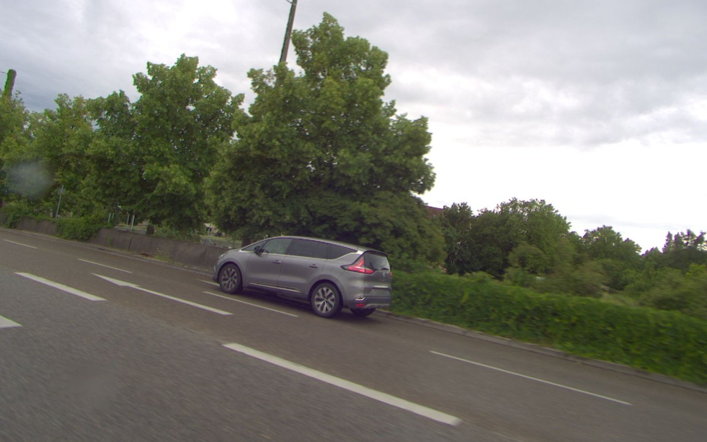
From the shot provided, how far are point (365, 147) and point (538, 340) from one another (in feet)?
30.0

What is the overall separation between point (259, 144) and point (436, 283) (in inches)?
270

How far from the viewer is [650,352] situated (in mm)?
8897

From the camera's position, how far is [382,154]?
14813mm

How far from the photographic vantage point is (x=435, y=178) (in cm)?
1472

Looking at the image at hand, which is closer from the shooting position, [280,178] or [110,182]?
[280,178]

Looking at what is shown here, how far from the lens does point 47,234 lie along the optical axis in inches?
940

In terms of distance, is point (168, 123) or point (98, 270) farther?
point (168, 123)

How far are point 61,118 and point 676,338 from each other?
31942 millimetres

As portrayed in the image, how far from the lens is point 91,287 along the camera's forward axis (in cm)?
843

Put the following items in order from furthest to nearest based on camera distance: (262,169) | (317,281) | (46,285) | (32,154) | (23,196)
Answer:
(23,196)
(32,154)
(262,169)
(317,281)
(46,285)

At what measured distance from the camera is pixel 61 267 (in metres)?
10.8

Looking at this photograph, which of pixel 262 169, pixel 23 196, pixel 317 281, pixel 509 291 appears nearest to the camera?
pixel 317 281

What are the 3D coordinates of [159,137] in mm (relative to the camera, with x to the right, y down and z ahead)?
(-10112, -4195, 22961)

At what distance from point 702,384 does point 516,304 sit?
3.57 meters

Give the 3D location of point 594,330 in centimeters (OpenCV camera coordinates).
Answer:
(524, 229, 954)

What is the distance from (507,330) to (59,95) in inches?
1142

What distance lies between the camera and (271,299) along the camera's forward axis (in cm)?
1131

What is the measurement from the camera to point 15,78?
1389 inches

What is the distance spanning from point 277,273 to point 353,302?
6.96 ft

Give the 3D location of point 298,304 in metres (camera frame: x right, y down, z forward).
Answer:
(-1.38, 2.03, 11.00)

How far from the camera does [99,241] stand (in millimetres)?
20647

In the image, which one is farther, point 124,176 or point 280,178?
point 124,176
